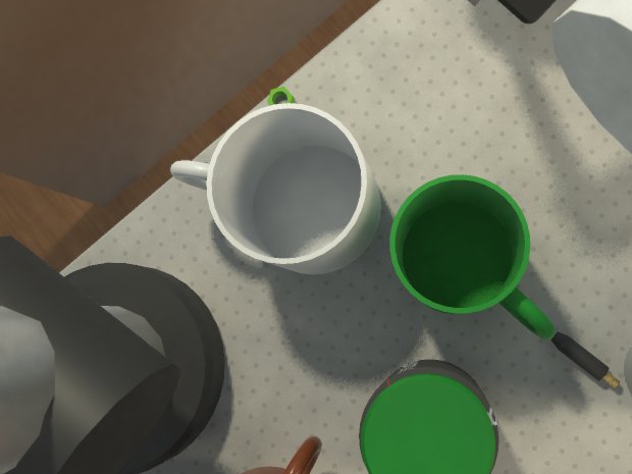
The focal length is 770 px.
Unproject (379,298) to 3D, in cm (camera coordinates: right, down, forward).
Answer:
(4.3, 4.1, 52.0)

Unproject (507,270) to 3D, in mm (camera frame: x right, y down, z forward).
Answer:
(126, 22, 504)

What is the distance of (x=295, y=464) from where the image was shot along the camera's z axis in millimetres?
437

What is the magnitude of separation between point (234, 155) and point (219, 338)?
0.432ft

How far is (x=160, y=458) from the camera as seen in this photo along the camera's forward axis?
0.498 m

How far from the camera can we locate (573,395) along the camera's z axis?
19.41 inches

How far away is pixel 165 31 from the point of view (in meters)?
1.100

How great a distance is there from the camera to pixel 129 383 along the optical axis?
0.373m

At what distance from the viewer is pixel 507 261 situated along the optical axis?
505mm

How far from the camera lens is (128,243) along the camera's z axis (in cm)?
55.3

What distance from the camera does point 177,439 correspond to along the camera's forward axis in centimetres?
49.6

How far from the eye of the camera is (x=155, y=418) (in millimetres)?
446

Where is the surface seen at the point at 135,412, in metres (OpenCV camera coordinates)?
(-0.092, 0.089, 0.401)
